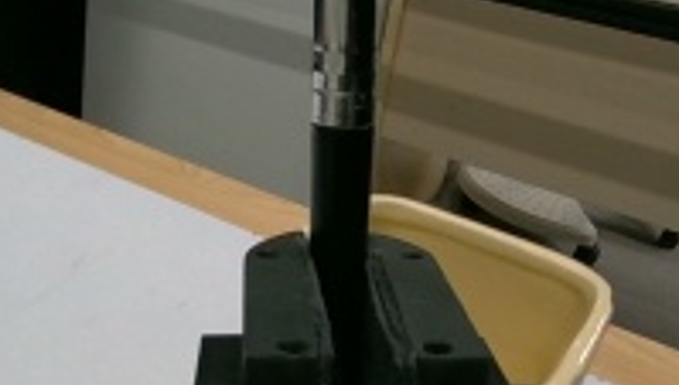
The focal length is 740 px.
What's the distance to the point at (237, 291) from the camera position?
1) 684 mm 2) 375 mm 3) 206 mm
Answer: 2) 375 mm
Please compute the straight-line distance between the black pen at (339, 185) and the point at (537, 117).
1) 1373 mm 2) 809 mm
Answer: 1) 1373 mm
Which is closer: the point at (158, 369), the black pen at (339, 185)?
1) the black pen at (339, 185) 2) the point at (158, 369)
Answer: 1) the black pen at (339, 185)
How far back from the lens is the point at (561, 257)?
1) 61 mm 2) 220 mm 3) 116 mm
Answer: 2) 220 mm
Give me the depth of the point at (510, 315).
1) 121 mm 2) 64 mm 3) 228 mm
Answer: 3) 228 mm
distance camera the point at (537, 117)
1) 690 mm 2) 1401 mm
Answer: 2) 1401 mm
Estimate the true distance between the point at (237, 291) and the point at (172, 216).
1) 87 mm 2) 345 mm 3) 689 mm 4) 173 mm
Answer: 1) 87 mm
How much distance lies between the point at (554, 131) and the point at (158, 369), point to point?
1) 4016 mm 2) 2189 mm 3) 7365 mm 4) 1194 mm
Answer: 4) 1194 mm
